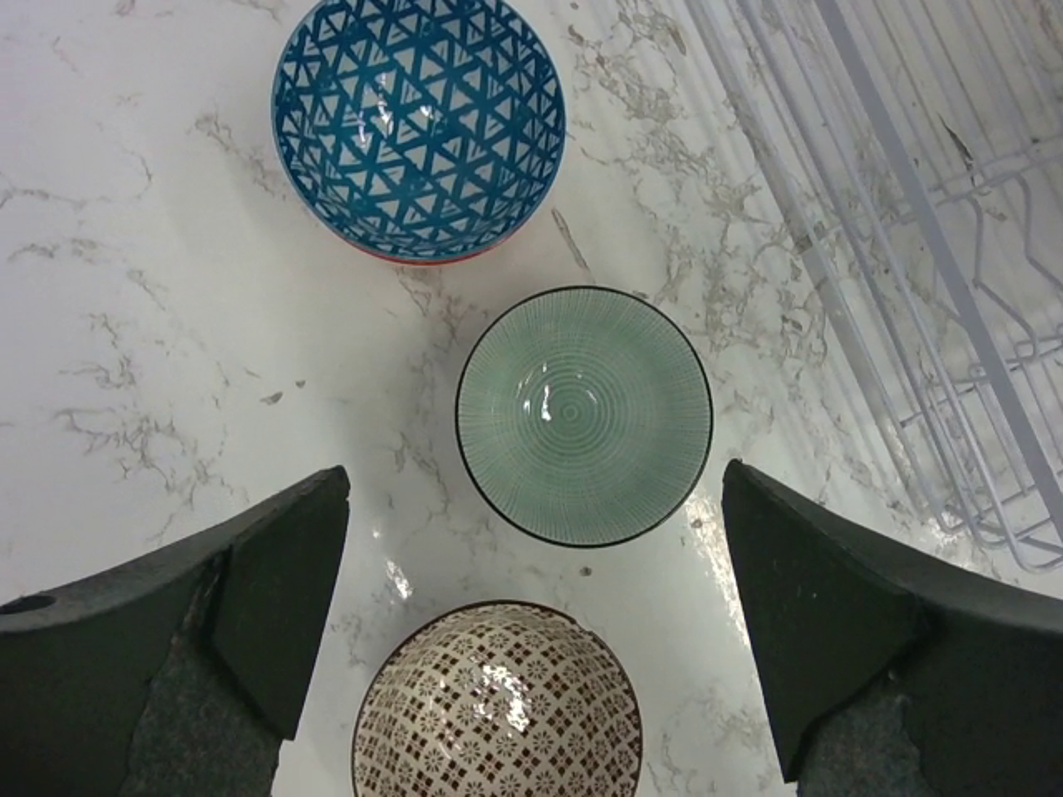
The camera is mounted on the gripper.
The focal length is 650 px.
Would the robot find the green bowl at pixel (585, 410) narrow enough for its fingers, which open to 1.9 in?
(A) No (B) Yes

A

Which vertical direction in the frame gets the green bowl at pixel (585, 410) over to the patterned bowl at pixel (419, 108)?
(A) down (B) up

B

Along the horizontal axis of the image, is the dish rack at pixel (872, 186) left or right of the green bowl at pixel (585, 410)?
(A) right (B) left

A

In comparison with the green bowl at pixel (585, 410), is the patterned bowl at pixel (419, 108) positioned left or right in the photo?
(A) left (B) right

A

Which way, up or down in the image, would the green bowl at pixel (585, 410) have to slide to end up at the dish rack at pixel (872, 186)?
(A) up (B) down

A

